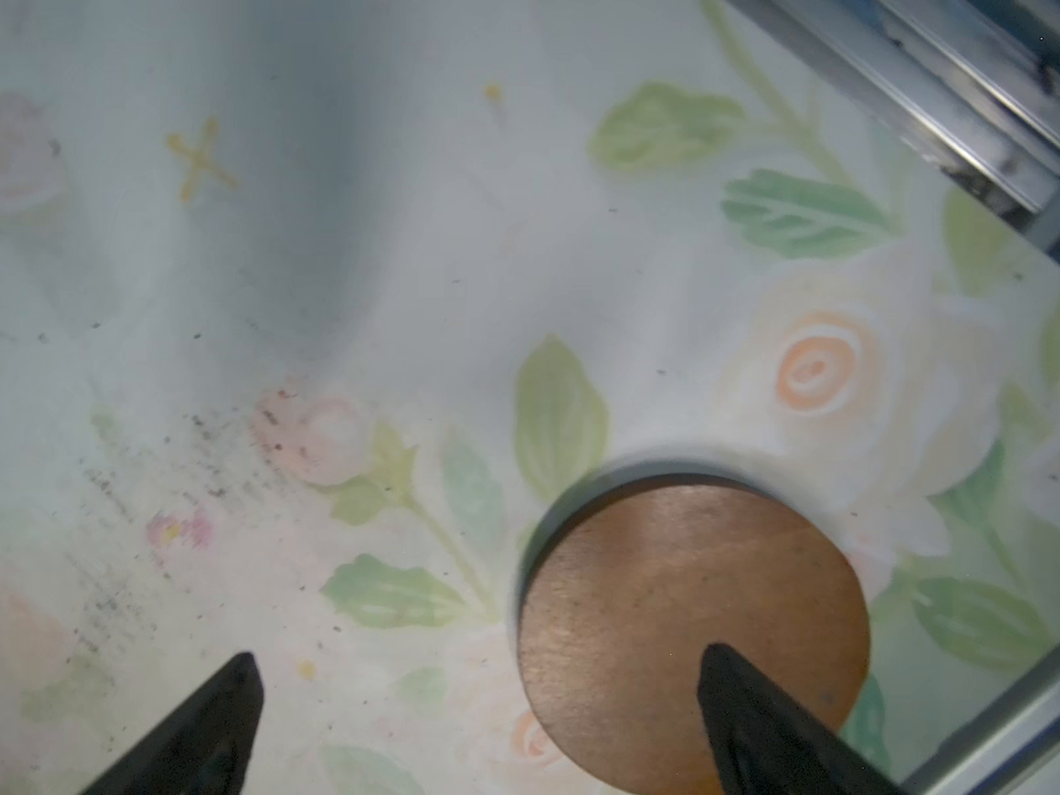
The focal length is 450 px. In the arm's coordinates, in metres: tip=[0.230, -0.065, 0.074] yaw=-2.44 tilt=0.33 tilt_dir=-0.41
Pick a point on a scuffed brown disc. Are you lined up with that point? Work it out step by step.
Scuffed brown disc: at (684, 564)
Going straight down, the gripper lands at: (499, 532)
Gap right in the picture ≈ 0.060 m
Gap up in the picture ≈ -0.003 m
Picture right, in the arm's axes = (cos(yaw), sin(yaw)) = (cos(-2.44), sin(-2.44)) = (-0.764, -0.645)
Picture up, in the arm's axes = (-sin(yaw), cos(yaw)) = (0.645, -0.764)
Move = gap right × picture right + gap up × picture up = 0.060 × (-0.764, -0.645) + (-0.003) × (0.645, -0.764) = (-0.048, -0.036) m
Goal = tip + move = (0.230, -0.065) + (-0.048, -0.036) = (0.182, -0.101) m
Length of the move = √((-0.048)² + (-0.036)²) = 0.060 m
Lined up (within 0.02 m)? 0.060 ≥ 0.02, so no
